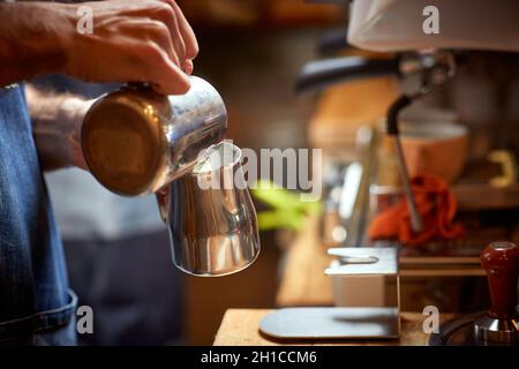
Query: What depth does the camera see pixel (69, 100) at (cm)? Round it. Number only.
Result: 178
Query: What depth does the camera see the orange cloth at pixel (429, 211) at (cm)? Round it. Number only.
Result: 192
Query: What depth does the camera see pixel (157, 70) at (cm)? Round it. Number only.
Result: 133
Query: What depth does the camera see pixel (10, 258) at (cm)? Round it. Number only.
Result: 168
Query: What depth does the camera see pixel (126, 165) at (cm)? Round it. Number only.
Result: 133
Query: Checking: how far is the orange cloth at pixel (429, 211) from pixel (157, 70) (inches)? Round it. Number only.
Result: 28
